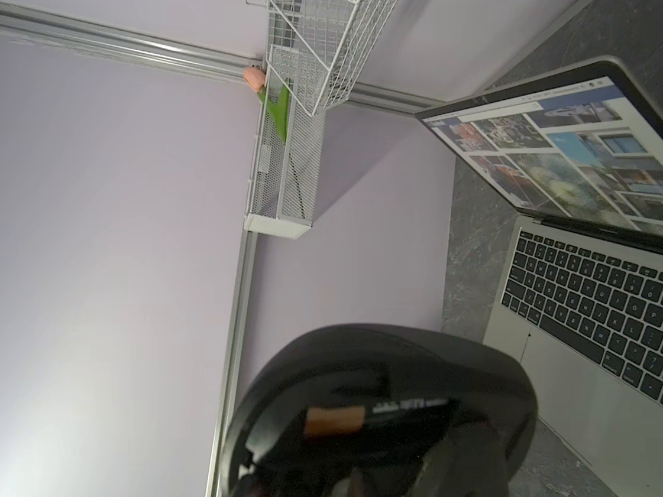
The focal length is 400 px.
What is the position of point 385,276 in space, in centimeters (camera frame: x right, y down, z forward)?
(10.7, 5.4, 80.9)

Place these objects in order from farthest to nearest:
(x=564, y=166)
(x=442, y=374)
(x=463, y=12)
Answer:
(x=463, y=12) → (x=564, y=166) → (x=442, y=374)

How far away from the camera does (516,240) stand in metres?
0.58

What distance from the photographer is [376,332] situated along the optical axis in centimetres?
10.9

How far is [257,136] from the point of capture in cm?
79.4

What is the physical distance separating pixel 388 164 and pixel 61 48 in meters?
0.67

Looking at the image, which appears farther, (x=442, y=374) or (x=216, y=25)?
(x=216, y=25)

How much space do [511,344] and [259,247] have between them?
18.12 inches

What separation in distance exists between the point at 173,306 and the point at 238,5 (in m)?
0.49

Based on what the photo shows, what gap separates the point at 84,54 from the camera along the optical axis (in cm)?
75.6

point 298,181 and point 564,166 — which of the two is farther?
point 298,181

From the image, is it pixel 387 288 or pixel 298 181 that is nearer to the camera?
pixel 298 181

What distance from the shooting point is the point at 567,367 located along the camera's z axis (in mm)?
460

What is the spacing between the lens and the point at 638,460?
369 millimetres

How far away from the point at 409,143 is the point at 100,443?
31.85 inches

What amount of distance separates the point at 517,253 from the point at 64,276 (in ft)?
2.50

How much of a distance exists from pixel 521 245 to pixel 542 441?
233 mm

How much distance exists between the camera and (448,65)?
0.74 m

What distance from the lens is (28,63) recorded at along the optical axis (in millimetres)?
731

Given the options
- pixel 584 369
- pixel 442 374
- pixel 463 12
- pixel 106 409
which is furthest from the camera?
pixel 106 409

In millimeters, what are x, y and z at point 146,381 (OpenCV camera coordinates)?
(-347, 233, 709)

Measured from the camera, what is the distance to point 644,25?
0.45 meters

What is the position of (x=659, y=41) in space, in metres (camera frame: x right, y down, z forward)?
(0.319, -0.188, 0.428)
